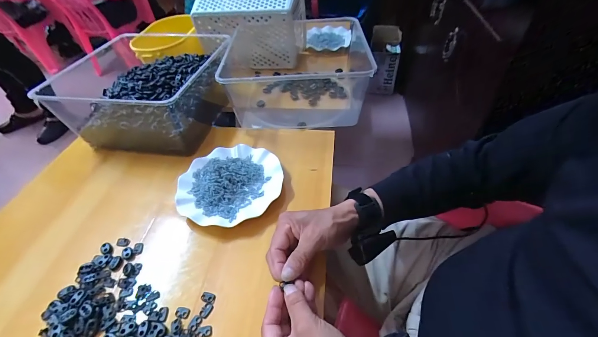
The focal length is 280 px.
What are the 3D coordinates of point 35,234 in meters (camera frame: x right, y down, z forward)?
(-0.459, 0.115, 0.492)

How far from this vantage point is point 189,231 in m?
0.457

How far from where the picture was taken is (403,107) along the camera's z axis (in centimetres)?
159.8

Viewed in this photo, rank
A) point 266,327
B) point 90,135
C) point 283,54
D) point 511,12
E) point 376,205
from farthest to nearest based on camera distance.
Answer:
1. point 283,54
2. point 90,135
3. point 511,12
4. point 376,205
5. point 266,327

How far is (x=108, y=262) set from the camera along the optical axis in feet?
1.397

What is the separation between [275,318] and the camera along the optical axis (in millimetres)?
311

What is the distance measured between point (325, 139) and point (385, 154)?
0.948m

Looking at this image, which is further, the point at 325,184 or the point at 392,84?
the point at 392,84

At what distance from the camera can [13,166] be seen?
5.334 ft

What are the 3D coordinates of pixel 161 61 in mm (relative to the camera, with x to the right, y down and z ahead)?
(-326, -253, 669)

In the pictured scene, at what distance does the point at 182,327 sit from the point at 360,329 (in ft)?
1.049

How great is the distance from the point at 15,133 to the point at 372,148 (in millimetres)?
1991

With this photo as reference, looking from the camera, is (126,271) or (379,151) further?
(379,151)

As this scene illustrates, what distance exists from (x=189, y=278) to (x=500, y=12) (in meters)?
0.642

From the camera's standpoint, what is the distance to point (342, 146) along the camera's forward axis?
4.811ft

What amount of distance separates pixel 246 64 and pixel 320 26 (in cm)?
36.7

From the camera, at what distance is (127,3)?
1.665 m

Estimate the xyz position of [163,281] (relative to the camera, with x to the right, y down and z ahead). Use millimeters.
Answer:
(-195, 163, 406)

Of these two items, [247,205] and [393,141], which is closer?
[247,205]

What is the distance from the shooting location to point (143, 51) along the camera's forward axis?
29.58 inches

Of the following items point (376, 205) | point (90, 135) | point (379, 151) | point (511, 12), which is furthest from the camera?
point (379, 151)

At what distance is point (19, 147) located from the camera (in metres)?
1.612

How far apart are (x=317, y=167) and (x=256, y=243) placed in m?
0.187
